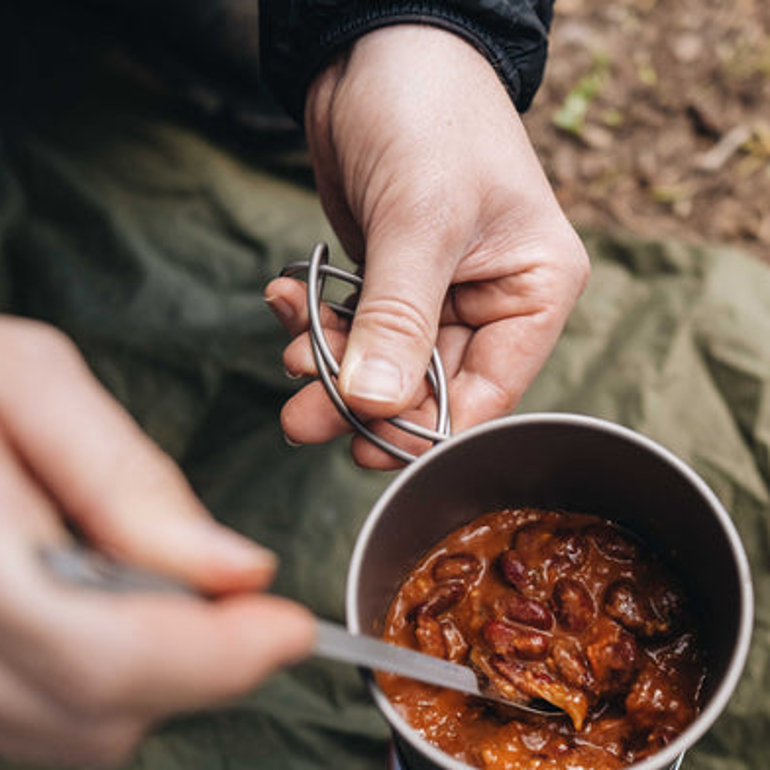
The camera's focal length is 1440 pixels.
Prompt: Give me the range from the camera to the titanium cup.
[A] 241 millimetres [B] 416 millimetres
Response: [B] 416 millimetres

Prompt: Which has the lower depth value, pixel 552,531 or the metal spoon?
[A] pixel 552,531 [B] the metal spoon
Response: [B] the metal spoon

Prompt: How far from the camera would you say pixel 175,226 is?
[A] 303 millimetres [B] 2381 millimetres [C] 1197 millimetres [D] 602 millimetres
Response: [D] 602 millimetres

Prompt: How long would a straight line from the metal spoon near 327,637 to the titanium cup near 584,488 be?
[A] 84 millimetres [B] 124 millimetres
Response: [B] 124 millimetres

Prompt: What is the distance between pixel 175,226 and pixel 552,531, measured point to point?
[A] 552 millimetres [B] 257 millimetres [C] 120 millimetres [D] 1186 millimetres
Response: [B] 257 millimetres

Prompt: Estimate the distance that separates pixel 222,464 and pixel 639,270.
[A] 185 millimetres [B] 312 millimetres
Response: [A] 185 millimetres

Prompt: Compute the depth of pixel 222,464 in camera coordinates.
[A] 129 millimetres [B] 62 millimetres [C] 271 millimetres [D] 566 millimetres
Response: [D] 566 millimetres

